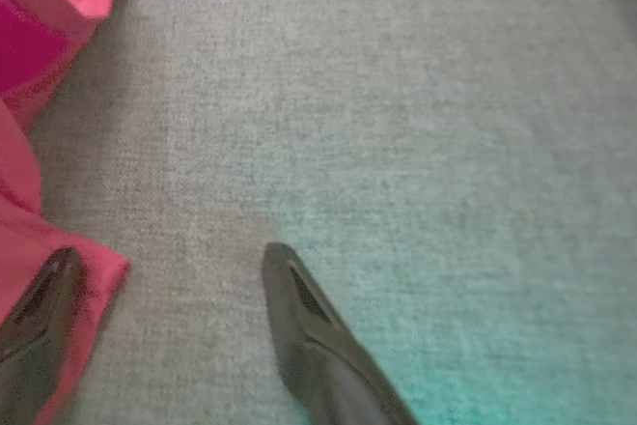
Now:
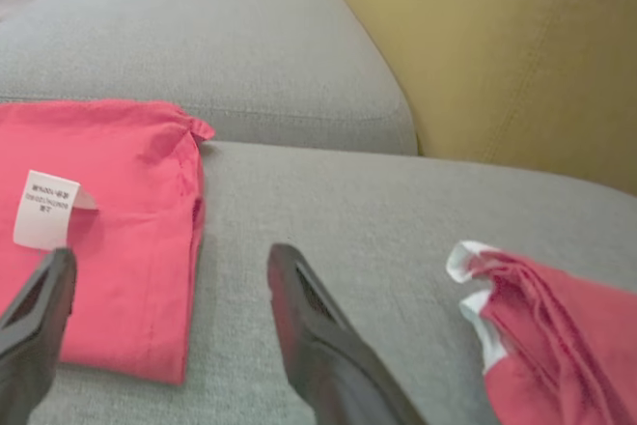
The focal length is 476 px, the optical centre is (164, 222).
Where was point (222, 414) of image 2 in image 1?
out of view
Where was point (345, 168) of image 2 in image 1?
out of view
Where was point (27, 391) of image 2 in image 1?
on the gripper
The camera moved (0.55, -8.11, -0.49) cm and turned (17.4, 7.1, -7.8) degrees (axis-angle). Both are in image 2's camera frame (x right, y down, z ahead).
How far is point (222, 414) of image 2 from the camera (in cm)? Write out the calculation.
In image 1: out of view, so can't triangulate
Estimated depth ≈ 15.9 cm
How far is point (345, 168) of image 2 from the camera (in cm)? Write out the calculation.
In image 1: out of view, so can't triangulate
Estimated depth ≈ 31.3 cm
